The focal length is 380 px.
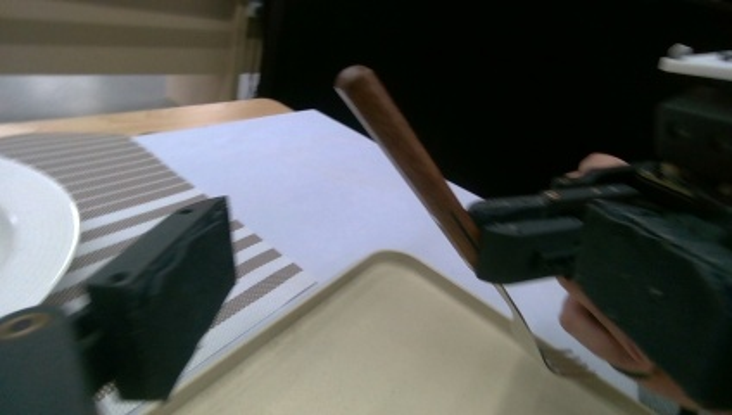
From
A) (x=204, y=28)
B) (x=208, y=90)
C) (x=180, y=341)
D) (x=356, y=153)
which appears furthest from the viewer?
(x=208, y=90)

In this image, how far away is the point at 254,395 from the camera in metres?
0.199

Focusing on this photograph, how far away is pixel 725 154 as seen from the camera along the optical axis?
0.153 metres

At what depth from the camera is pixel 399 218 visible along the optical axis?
39.8 centimetres

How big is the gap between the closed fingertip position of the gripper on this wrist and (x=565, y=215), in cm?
10.3

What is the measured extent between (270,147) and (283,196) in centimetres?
10.7

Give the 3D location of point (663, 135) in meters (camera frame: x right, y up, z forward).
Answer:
(0.139, 0.034, 0.174)

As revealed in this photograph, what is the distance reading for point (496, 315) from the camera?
0.292 metres

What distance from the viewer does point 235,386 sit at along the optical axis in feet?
0.655

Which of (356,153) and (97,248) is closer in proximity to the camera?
(97,248)

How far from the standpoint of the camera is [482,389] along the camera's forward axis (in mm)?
242

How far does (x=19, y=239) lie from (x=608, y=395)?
383mm

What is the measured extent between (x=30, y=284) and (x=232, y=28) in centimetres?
180.5

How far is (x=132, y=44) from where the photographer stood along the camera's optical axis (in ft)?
4.617

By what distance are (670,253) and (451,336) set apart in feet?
0.751

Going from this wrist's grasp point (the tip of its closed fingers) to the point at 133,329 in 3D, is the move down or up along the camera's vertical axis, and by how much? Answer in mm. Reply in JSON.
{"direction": "down", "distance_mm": 18}

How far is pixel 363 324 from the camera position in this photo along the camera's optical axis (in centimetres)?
26.1

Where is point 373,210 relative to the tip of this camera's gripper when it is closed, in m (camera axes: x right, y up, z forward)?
(-0.002, -0.001, 0.288)

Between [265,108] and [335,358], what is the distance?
47.5 cm

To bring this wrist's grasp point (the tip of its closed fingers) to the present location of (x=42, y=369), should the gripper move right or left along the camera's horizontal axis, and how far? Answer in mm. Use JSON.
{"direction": "left", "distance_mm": 53}

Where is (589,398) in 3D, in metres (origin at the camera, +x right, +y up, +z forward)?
(0.155, -0.132, 0.258)

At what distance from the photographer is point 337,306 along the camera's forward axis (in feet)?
0.876

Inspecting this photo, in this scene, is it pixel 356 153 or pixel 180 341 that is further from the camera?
pixel 356 153

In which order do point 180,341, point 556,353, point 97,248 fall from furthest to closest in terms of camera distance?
point 556,353 → point 97,248 → point 180,341

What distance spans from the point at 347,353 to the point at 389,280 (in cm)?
8.2

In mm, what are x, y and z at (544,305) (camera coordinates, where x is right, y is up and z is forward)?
(162, -88, 339)

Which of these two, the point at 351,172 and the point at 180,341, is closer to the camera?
the point at 180,341
